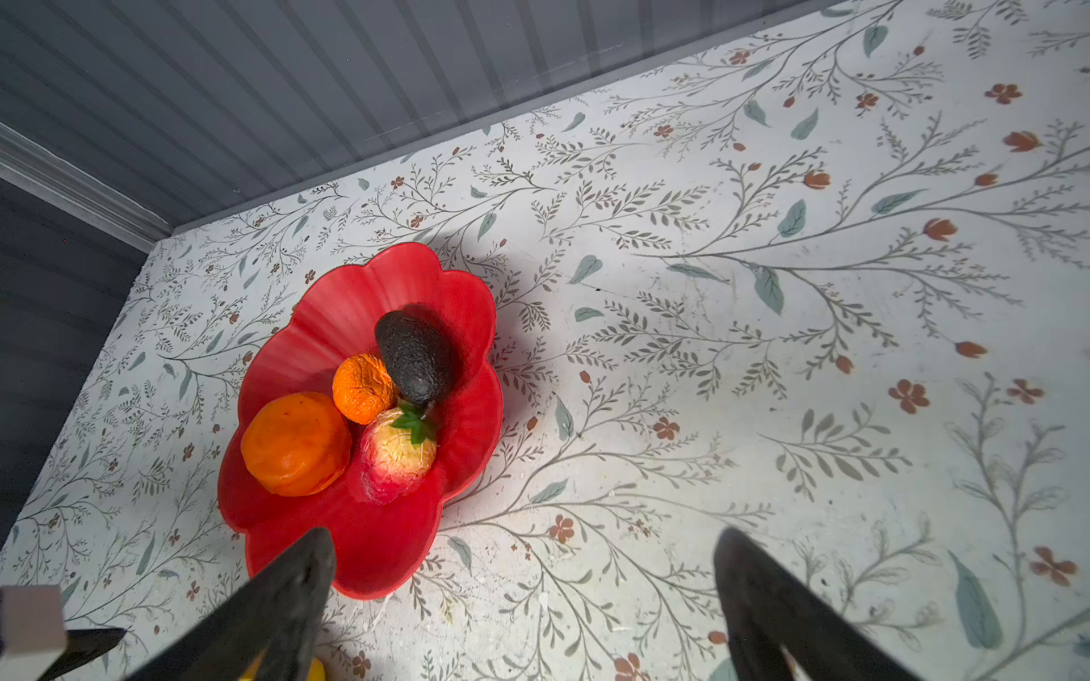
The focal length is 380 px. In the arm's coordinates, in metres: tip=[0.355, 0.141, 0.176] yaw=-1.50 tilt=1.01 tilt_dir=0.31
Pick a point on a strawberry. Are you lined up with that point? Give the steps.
Strawberry: at (398, 458)
Where the gripper would land if it went straight down: (619, 552)
Gap right in the picture ~ -0.135 m
Gap up in the picture ~ 0.055 m
Picture right, in the arm's axes = (cos(yaw), sin(yaw)) = (cos(-1.50), sin(-1.50)) = (0.071, -0.997)
Picture up, in the arm's axes = (-sin(yaw), cos(yaw)) = (0.997, 0.071)
Move = gap right * picture right + gap up * picture up = -0.135 * (0.071, -0.997) + 0.055 * (0.997, 0.071) = (0.045, 0.139) m
Target = tip + move = (0.355, 0.141) + (0.045, 0.139) = (0.400, 0.280) m
Length of the move = sqrt(0.045**2 + 0.139**2) = 0.146 m
Lined up (within 0.02 m)? 0.146 >= 0.02, so no
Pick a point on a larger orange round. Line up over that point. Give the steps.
Larger orange round: at (294, 442)
Where the gripper would land if it went straight down: (619, 552)
Gap right in the picture ~ -0.216 m
Gap up in the picture ~ 0.068 m
Picture right, in the arm's axes = (cos(yaw), sin(yaw)) = (cos(-1.50), sin(-1.50)) = (0.071, -0.997)
Picture up, in the arm's axes = (-sin(yaw), cos(yaw)) = (0.997, 0.071)
Move = gap right * picture right + gap up * picture up = -0.216 * (0.071, -0.997) + 0.068 * (0.997, 0.071) = (0.052, 0.220) m
Target = tip + move = (0.355, 0.141) + (0.052, 0.220) = (0.407, 0.361) m
Length of the move = sqrt(0.052**2 + 0.220**2) = 0.226 m
Lined up already (within 0.02 m)? 0.226 >= 0.02, so no
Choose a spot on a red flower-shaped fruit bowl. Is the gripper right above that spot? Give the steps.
Red flower-shaped fruit bowl: at (353, 294)
Where the gripper would land if it went straight down: (619, 552)
Gap right in the picture ~ -0.211 m
Gap up in the picture ~ 0.197 m
Picture right, in the arm's axes = (cos(yaw), sin(yaw)) = (cos(-1.50), sin(-1.50)) = (0.071, -0.997)
Picture up, in the arm's axes = (-sin(yaw), cos(yaw)) = (0.997, 0.071)
Move = gap right * picture right + gap up * picture up = -0.211 * (0.071, -0.997) + 0.197 * (0.997, 0.071) = (0.181, 0.224) m
Target = tip + move = (0.355, 0.141) + (0.181, 0.224) = (0.536, 0.365) m
Length of the move = sqrt(0.181**2 + 0.224**2) = 0.288 m
Lined up (within 0.02 m)? 0.288 >= 0.02, so no
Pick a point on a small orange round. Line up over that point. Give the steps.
Small orange round: at (362, 388)
Where the gripper would land if it went straight down: (619, 552)
Gap right in the picture ~ -0.179 m
Gap up in the picture ~ 0.108 m
Picture right, in the arm's axes = (cos(yaw), sin(yaw)) = (cos(-1.50), sin(-1.50)) = (0.071, -0.997)
Picture up, in the arm's axes = (-sin(yaw), cos(yaw)) = (0.997, 0.071)
Move = gap right * picture right + gap up * picture up = -0.179 * (0.071, -0.997) + 0.108 * (0.997, 0.071) = (0.095, 0.186) m
Target = tip + move = (0.355, 0.141) + (0.095, 0.186) = (0.450, 0.327) m
Length of the move = sqrt(0.095**2 + 0.186**2) = 0.209 m
Lined up already (within 0.02 m)? 0.209 >= 0.02, so no
